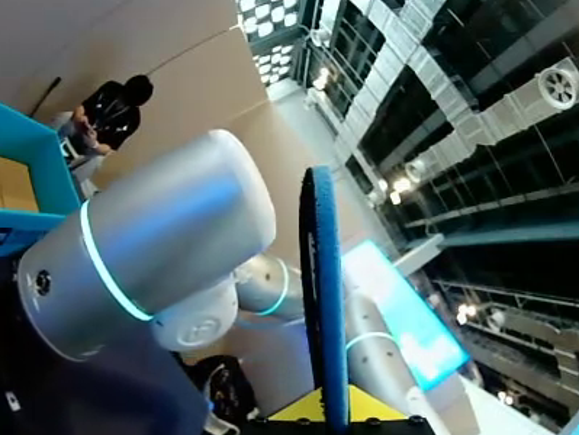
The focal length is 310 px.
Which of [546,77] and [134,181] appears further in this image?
[546,77]

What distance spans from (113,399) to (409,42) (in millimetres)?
5872

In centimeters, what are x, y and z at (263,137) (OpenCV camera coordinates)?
(-23.9, -69.7, 259.7)

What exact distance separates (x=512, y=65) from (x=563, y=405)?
7.945 meters

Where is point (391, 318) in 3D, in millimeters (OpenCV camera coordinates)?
(586, 583, 1647)

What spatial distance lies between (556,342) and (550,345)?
0.248 meters

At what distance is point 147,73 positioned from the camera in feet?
6.638

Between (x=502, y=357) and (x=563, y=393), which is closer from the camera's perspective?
(x=563, y=393)

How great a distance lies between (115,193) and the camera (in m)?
0.172

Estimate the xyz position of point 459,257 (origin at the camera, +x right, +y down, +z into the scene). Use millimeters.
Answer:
(4462, 953, 7189)

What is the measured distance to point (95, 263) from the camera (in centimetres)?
15.4

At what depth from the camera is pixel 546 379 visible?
4.840m

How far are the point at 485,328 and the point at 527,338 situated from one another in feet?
5.151

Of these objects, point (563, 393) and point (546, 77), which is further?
point (563, 393)

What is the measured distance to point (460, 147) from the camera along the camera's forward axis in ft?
16.119

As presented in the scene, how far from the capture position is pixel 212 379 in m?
1.428

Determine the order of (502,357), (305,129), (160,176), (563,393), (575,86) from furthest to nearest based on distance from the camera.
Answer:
(305,129) → (502,357) → (563,393) → (575,86) → (160,176)

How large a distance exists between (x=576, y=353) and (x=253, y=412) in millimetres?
6932

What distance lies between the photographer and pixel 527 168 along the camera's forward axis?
4.396 m

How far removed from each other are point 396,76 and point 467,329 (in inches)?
293.83

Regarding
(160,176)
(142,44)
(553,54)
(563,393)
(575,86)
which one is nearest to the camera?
(160,176)

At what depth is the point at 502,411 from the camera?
2.153 m

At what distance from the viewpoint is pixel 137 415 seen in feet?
1.813
